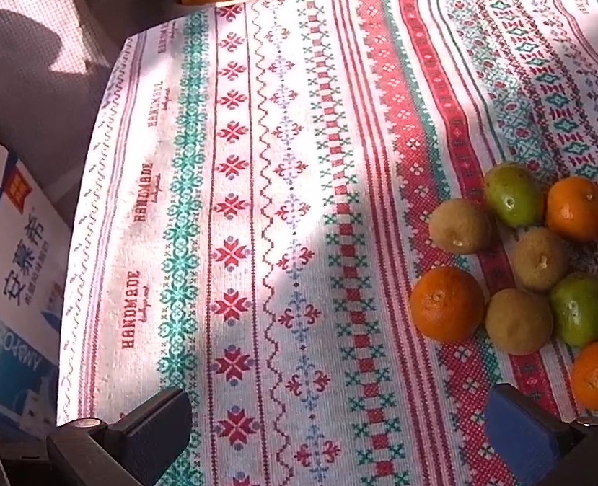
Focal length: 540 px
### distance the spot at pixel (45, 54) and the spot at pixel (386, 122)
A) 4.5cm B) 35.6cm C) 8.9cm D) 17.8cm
B

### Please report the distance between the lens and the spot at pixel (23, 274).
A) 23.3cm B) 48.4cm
B

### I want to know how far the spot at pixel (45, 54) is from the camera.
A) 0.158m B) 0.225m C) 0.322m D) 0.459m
D

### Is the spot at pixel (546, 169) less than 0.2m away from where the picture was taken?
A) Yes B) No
B

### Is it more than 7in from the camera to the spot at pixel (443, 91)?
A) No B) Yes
B

